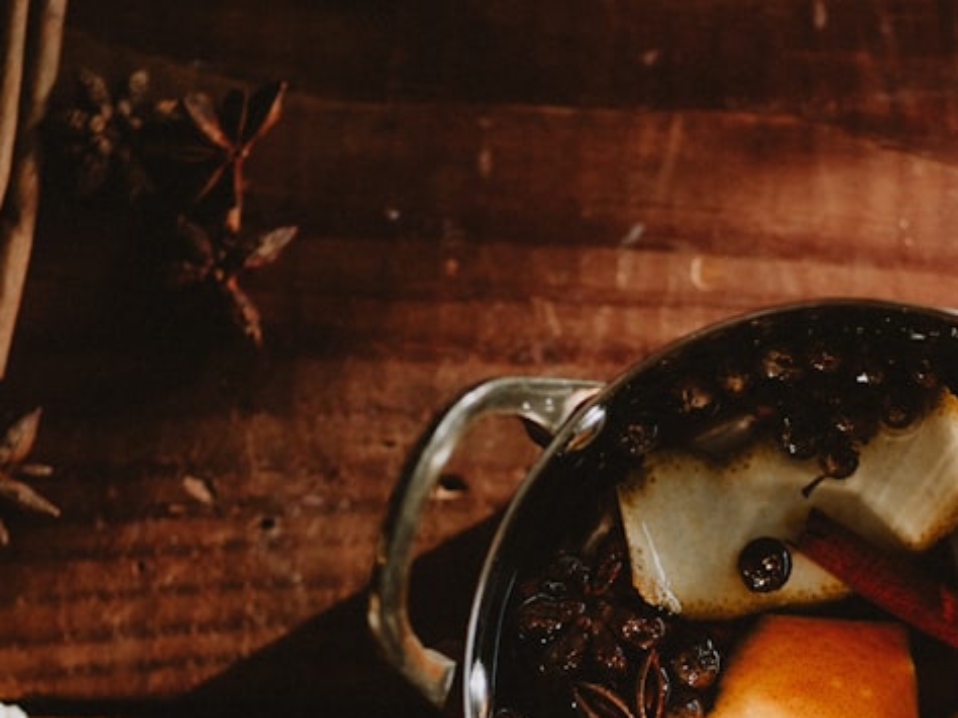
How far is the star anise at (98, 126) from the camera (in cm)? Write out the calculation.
Endpoints: (86, 67), (86, 199)
Actual span: about 2.6 cm
Apparent span = 199 - 67 = 132 px
Focal length: about 3080 px
Depth = focal length * actual span / apparent span = 3080 * 2.6 / 132 = 60.7 cm
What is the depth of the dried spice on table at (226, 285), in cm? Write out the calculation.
Endpoints: (260, 230), (259, 345)
Actual span: about 2.3 cm
Apparent span = sqrt((260 - 259)^2 + (345 - 230)^2) = 115 px
Depth = focal length * actual span / apparent span = 3080 * 2.3 / 115 = 61.6 cm
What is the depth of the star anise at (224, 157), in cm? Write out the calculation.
Endpoints: (232, 90), (232, 234)
Actual span: about 2.9 cm
Apparent span = 234 - 90 = 144 px
Depth = focal length * actual span / apparent span = 3080 * 2.9 / 144 = 62.0 cm
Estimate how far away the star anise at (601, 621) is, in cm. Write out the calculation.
Endpoints: (516, 621), (669, 621)
Actual span: about 3.0 cm
Apparent span = 669 - 516 = 153 px
Depth = focal length * actual span / apparent span = 3080 * 3.0 / 153 = 60.4 cm
